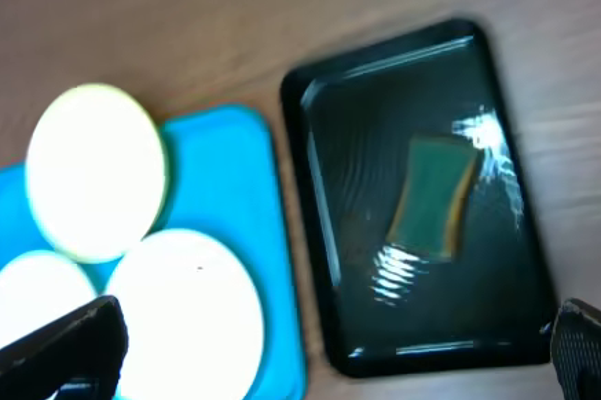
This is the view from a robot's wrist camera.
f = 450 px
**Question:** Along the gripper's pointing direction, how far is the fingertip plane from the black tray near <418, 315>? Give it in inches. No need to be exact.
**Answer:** Something like 9 in.

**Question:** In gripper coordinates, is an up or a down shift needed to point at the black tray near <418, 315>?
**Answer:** It's down.

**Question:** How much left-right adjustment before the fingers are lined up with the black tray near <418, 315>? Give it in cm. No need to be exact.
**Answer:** Around 7 cm right.

